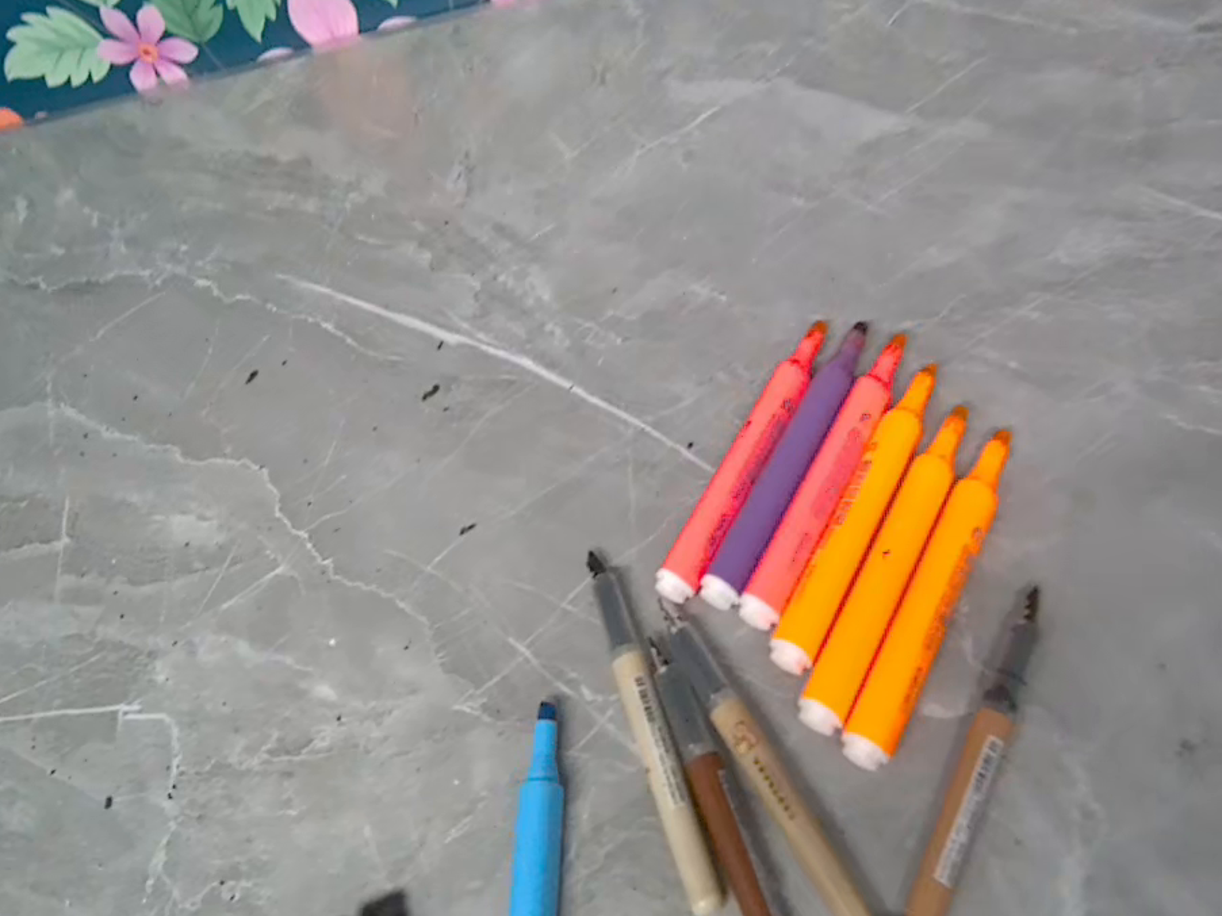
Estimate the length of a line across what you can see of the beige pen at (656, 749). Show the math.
True size ≈ 12.2 cm
Endpoints: (594, 551), (708, 914)
Apparent size = √((708 - 594)² + (914 - 551)²) = 380 px
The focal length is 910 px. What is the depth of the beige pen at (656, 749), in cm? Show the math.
Depth = focal length · true size / apparent size = 910 · 12.2 / 380 = 29.2 cm
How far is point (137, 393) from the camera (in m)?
0.450
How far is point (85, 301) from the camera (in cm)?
49.8
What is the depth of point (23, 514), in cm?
42.9
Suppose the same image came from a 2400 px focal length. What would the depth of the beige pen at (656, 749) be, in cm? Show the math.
Depth = focal length · true size / apparent size = 2400 · 12.2 / 380 = 77.1 cm
